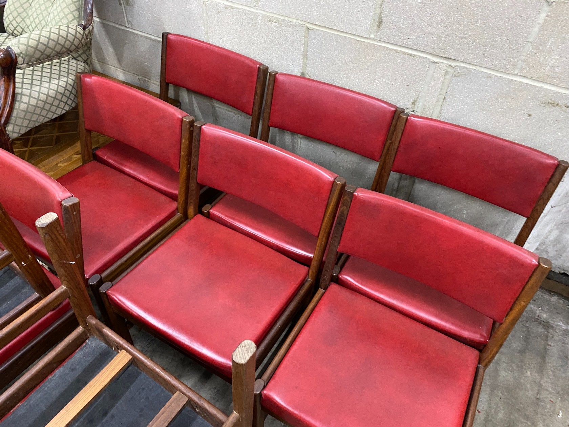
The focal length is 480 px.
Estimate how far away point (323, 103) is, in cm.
140.4
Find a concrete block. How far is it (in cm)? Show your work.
Location: (371, 68)
Edge pixels: (308, 50), (439, 87)
Span in pixels = sqrt((439 - 308)**2 + (87 - 50)**2) = 136 px
Physical span ~ 40.9 cm
Distance = focal length * physical span / span in pixels = 480 * 40.9 / 136 = 144.4 cm
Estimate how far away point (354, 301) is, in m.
1.171
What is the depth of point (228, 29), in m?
1.620
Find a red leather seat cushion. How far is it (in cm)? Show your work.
Location: (210, 290)
Edge pixels: (109, 297), (303, 280)
Span in pixels = sqrt((303 - 109)**2 + (297 - 280)**2) = 195 px
Physical span ~ 47.9 cm
Distance = focal length * physical span / span in pixels = 480 * 47.9 / 195 = 117.9 cm
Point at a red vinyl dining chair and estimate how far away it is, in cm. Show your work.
Location: (230, 261)
Edge pixels: (170, 343), (296, 156)
Span in pixels = sqrt((296 - 170)**2 + (343 - 156)**2) = 225 px
Physical span ~ 55.3 cm
Distance = focal length * physical span / span in pixels = 480 * 55.3 / 225 = 118.0 cm
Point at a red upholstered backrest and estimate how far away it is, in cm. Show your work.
Location: (437, 251)
Edge pixels: (349, 216), (523, 286)
Span in pixels = sqrt((523 - 349)**2 + (286 - 216)**2) = 188 px
Physical span ~ 40.6 cm
Distance = focal length * physical span / span in pixels = 480 * 40.6 / 188 = 103.7 cm
